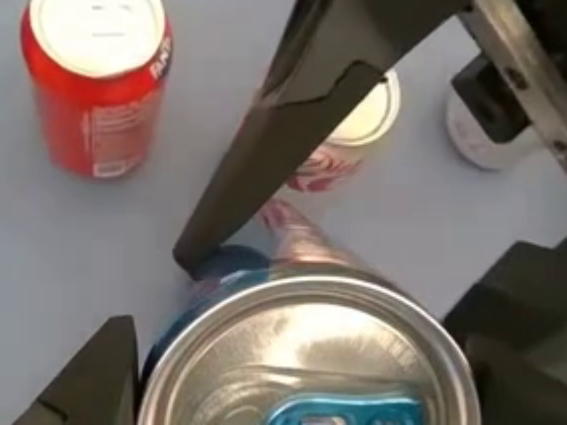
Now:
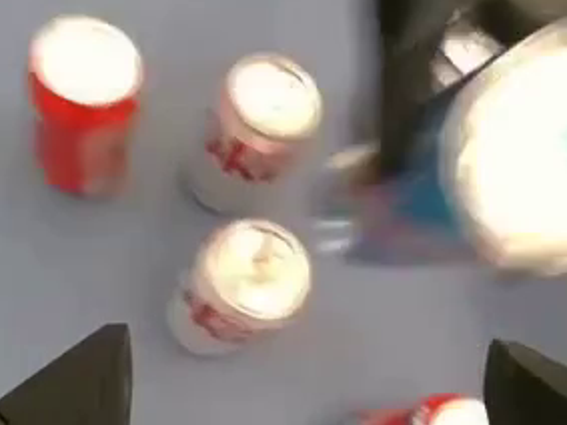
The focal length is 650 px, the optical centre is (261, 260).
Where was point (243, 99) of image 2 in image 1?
hidden
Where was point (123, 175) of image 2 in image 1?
[147, 159]
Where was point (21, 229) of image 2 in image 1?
[15, 213]
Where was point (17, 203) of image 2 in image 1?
[14, 181]
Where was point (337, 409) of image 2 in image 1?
out of view
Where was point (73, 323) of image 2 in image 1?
[64, 336]
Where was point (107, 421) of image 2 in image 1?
on the gripper
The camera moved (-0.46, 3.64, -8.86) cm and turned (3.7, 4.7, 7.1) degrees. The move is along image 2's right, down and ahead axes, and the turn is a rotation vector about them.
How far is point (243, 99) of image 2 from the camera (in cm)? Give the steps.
Same point in image 1: hidden, so can't triangulate
Estimated depth: about 37.5 cm
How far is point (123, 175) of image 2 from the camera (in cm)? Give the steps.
Same point in image 1: (147, 159)
Lens distortion: small
Without the rotation = (147, 159) rotated by (-3.7, -4.7, -7.1) degrees = (83, 218)
Shift in y = 218 - 175 = 43 px
Pixels from centre = 218 - 260 = -42 px
Depth = (focal length * move down - pixels from centre * move ahead) / shift = (650 * 3.64 - (-42) * (-8.86)) / 43 = (2366 - 372.12) / 43 = 1993.88 / 43 = 46.4 cm
